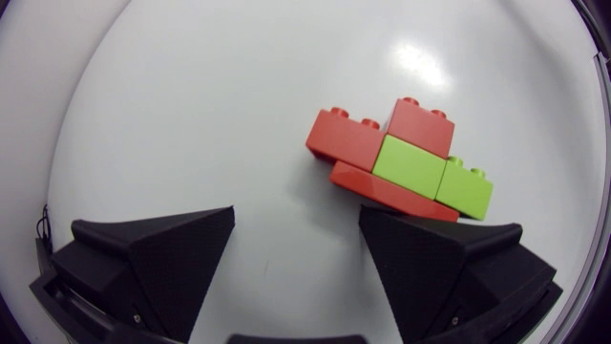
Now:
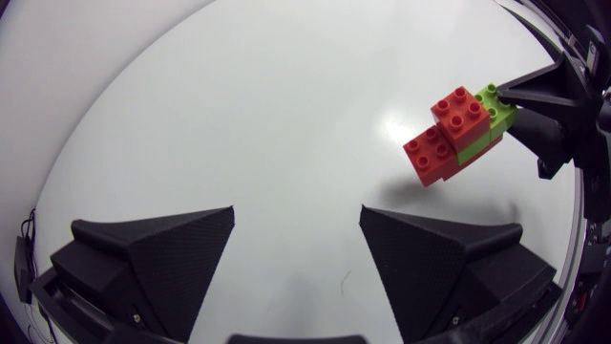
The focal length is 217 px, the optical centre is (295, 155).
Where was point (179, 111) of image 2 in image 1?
[154, 50]
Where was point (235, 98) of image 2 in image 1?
[211, 18]
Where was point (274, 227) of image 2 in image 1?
[263, 157]
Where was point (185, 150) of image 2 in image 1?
[160, 86]
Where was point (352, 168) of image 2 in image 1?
[363, 68]
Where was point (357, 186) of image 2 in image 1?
[372, 91]
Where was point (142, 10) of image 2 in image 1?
out of view
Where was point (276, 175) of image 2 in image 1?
[262, 88]
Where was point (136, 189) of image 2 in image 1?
[118, 145]
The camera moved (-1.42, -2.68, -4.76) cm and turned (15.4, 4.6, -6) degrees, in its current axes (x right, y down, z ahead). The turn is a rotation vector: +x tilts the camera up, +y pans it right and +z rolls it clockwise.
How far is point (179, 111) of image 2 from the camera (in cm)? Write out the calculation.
Same point in image 1: (154, 50)
Lens distortion: too large to triangulate
Estimated depth ≈ 24.8 cm
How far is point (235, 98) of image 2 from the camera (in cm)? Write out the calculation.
Same point in image 1: (211, 18)
Lens distortion: too large to triangulate
Estimated depth ≈ 24.2 cm
